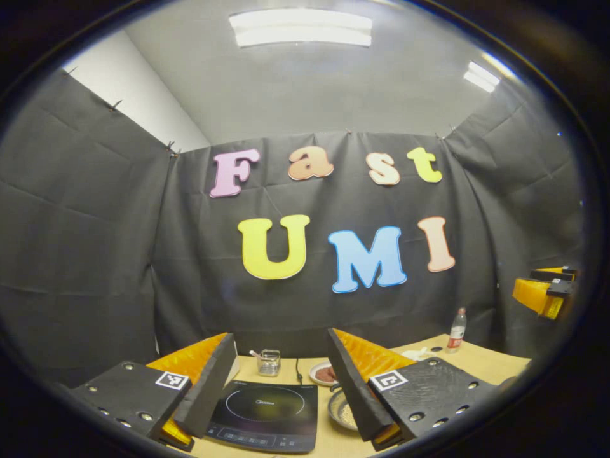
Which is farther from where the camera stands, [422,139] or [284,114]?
[284,114]

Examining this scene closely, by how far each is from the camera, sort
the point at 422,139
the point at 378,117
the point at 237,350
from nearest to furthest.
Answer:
the point at 237,350 → the point at 422,139 → the point at 378,117

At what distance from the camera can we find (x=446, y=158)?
120.0 cm

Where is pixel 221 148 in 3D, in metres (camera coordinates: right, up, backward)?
(-0.592, 0.673, -1.285)

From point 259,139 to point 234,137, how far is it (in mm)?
1473

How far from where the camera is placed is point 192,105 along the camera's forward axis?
1.837 metres

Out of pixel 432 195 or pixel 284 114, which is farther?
pixel 284 114

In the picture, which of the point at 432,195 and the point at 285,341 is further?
the point at 432,195

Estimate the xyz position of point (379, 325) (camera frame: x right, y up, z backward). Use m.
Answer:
(0.362, -0.502, -0.808)

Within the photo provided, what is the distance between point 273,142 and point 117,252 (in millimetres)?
1224

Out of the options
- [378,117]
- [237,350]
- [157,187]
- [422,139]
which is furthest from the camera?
[378,117]

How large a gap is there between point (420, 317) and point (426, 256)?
35.7cm

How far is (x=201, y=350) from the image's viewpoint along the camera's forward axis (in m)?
0.101

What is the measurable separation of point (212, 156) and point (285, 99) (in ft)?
4.743

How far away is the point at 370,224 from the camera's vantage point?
100.9cm

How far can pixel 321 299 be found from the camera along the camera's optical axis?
2.875ft

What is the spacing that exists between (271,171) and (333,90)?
1665 mm

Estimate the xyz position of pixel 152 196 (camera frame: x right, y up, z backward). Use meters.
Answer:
(-0.924, 0.236, -0.972)

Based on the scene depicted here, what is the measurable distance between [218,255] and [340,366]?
949mm

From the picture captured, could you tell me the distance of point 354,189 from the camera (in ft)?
3.587

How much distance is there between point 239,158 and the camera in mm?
1210

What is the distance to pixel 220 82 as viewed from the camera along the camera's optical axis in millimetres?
1612

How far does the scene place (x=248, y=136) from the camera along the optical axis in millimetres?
2431
